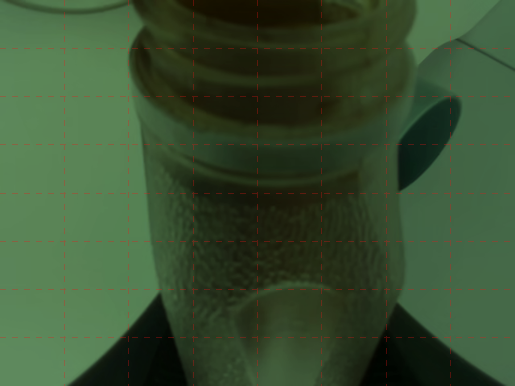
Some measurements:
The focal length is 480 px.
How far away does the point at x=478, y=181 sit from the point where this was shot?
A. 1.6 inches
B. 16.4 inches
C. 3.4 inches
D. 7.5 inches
B
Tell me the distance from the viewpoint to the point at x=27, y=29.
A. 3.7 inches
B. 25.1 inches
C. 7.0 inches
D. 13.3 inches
C
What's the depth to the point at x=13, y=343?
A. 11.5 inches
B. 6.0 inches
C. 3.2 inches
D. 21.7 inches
A
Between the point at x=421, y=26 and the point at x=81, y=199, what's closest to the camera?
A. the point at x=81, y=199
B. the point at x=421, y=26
A
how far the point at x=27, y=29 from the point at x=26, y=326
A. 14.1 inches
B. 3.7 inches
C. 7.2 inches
C
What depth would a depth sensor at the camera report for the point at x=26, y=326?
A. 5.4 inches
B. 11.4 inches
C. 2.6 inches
B
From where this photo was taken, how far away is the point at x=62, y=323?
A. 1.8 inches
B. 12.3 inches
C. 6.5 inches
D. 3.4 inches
B
